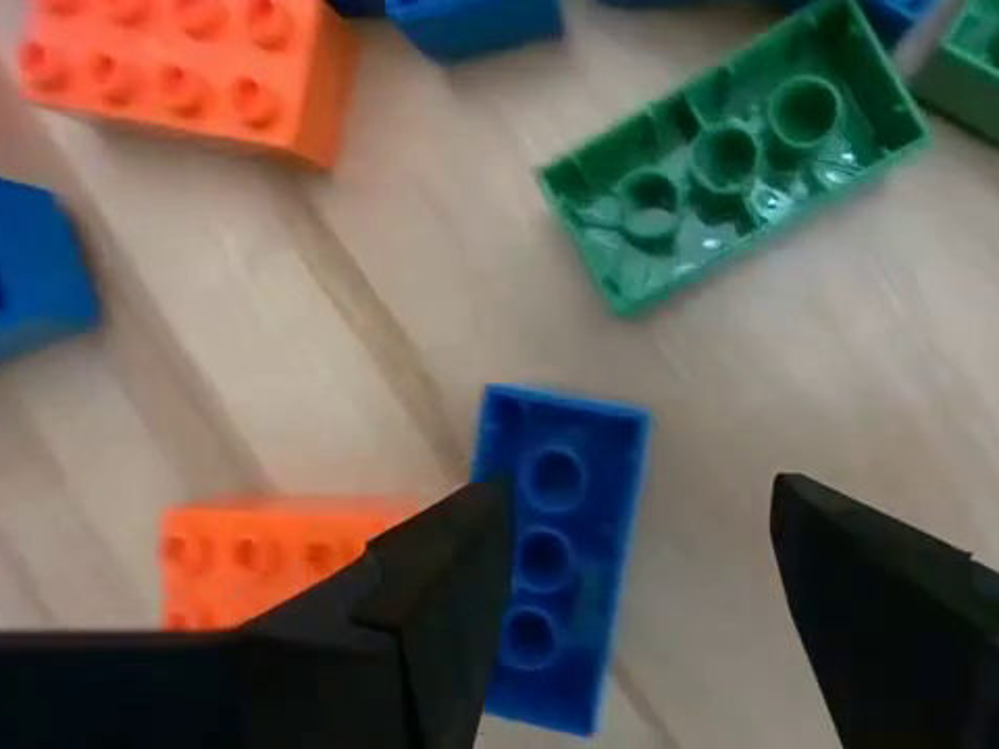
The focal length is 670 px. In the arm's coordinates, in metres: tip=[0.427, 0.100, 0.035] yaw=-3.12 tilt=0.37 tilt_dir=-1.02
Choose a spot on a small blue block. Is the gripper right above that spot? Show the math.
Small blue block: at (9, 298)
Spot straight below the gripper: (667, 458)
Error right in the picture ≈ -0.137 m
Error up in the picture ≈ 0.034 m
Picture right, in the arm's axes = (cos(yaw), sin(yaw)) = (cos(-3.12), sin(-3.12)) = (-1.000, -0.022)
Picture up, in the arm's axes = (-sin(yaw), cos(yaw)) = (0.022, -1.000)
Move = error right × picture right + error up × picture up = -0.137 × (-1.000, -0.022) + 0.034 × (0.022, -1.000) = (0.138, -0.031) m
New position = tip + move = (0.427, 0.100) + (0.138, -0.031) = (0.565, 0.069) m
Distance to move = √(0.138² + (-0.031)²) = 0.141 m
Lined up (within 0.02 m)? 0.141 ≥ 0.02, so no
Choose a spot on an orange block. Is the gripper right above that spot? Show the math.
Orange block: at (221, 69)
Spot straight below the gripper: (667, 458)
Error right in the picture ≈ -0.089 m
Error up in the picture ≈ 0.080 m
Picture right, in the arm's axes = (cos(yaw), sin(yaw)) = (cos(-3.12), sin(-3.12)) = (-1.000, -0.022)
Picture up, in the arm's axes = (-sin(yaw), cos(yaw)) = (0.022, -1.000)
Move = error right × picture right + error up × picture up = -0.089 × (-1.000, -0.022) + 0.080 × (0.022, -1.000) = (0.091, -0.078) m
New position = tip + move = (0.427, 0.100) + (0.091, -0.078) = (0.518, 0.022) m
Distance to move = √(0.091² + (-0.078)²) = 0.120 m
Lined up (within 0.02 m)? 0.120 ≥ 0.02, so no
